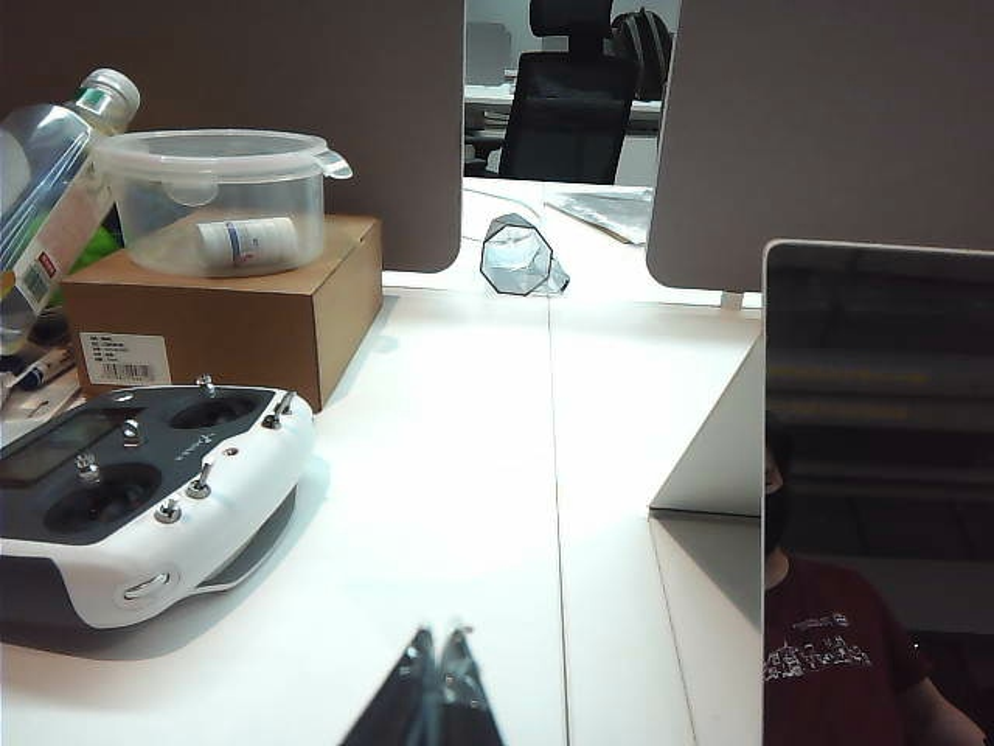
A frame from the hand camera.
| forward gap from fingertips along the gripper's axis to the plastic tub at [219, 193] | 37.6 centimeters |
| the white remote controller approach depth from the fingertips | 16.4 centimeters |
| tool tip to the brown cardboard box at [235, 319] along axis | 34.6 centimeters |
| the brown cardboard box left/right of gripper | left |
| L/R of the plastic tub w.r.t. gripper | left |
